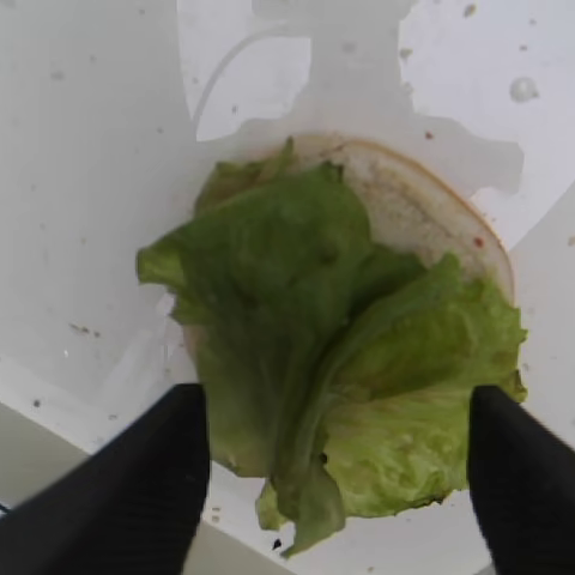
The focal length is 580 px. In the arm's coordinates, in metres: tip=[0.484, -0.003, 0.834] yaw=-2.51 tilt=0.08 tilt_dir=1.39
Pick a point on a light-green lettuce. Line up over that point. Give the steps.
Light-green lettuce: pixel (337, 361)
Going straight down, the gripper lands at: (342, 383)
Error right in the picture: about -0.001 m
Error up in the picture: about 0.007 m
Picture right, in the arm's axes = (cos(yaw), sin(yaw)) = (cos(-2.51), sin(-2.51)) = (-0.807, -0.590)
Picture up, in the arm's axes = (-sin(yaw), cos(yaw)) = (0.590, -0.807)
Move = error right * picture right + error up * picture up = -0.001 * (-0.807, -0.590) + 0.007 * (0.590, -0.807) = (0.005, -0.005) m
New position = tip + move = (0.484, -0.003) + (0.005, -0.005) = (0.489, -0.008) m
Distance to move = sqrt(0.005^2 + (-0.005)^2) = 0.007 m
Lined up before moving (within 0.02 m)? 0.007 < 0.02, so yes
